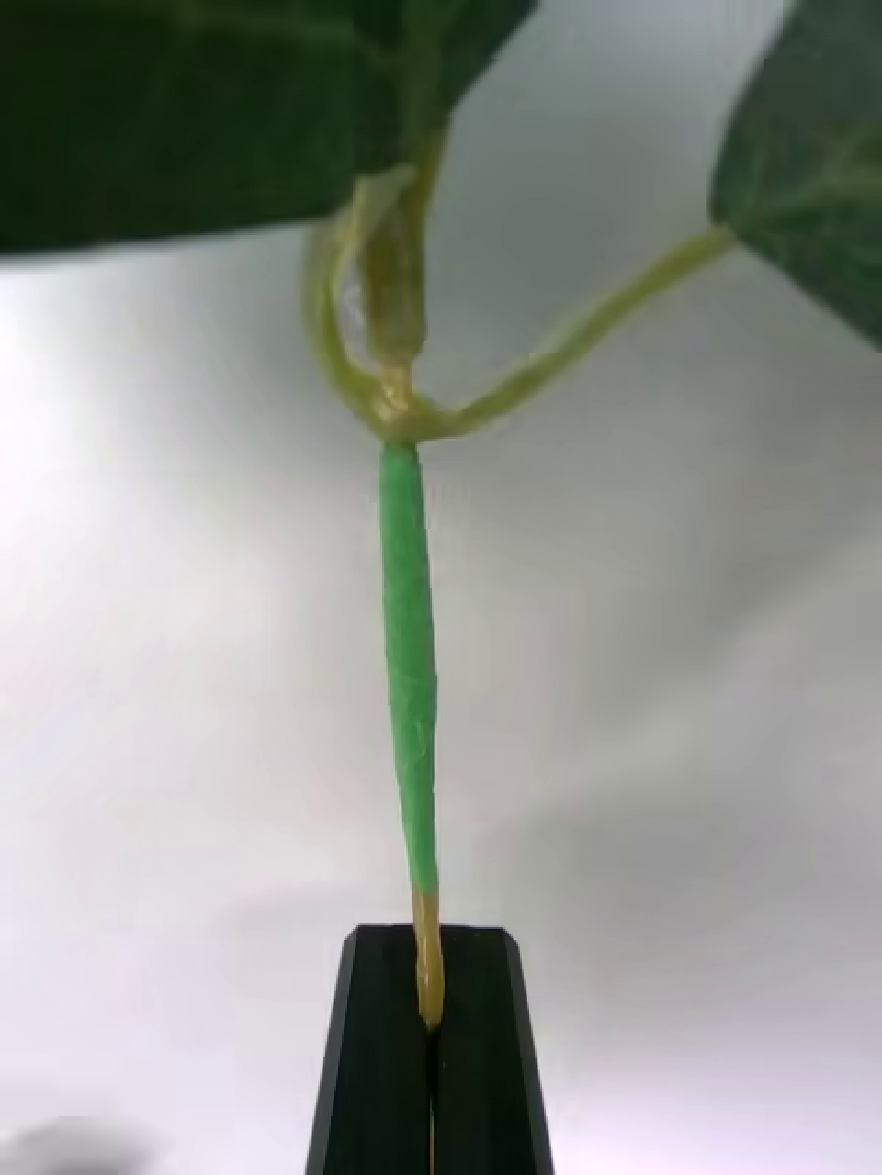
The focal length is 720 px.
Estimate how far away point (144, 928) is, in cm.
18.4
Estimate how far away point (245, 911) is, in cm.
18.0
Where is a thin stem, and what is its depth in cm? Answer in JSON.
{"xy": [528, 380], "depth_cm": 13.1}
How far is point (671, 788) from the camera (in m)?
0.16
